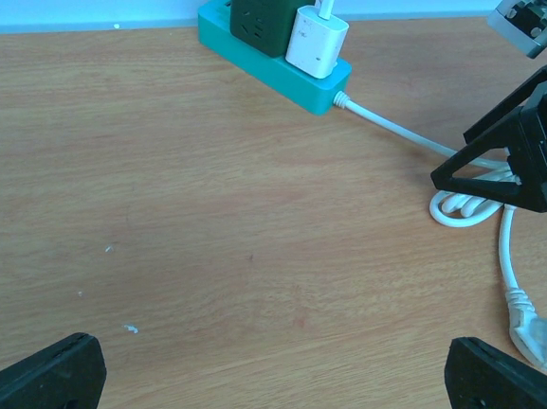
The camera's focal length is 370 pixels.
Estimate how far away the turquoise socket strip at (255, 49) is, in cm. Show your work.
Physical size ≈ 15.3 cm
Opposite edges: (198, 19), (337, 91)
Size in the image = sqrt((337 - 198)^2 + (91 - 19)^2) = 157 px
Depth = focal length * physical size / size in the image = 370 * 15.3 / 157 = 36.1 cm
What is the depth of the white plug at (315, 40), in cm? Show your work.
Physical size ≈ 4.3 cm
Opposite edges: (292, 32), (340, 49)
Size in the image = sqrt((340 - 292)^2 + (49 - 32)^2) = 51 px
Depth = focal length * physical size / size in the image = 370 * 4.3 / 51 = 31.2 cm
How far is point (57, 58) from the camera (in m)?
0.345
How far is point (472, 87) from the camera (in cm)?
39.8
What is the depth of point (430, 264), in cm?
28.5
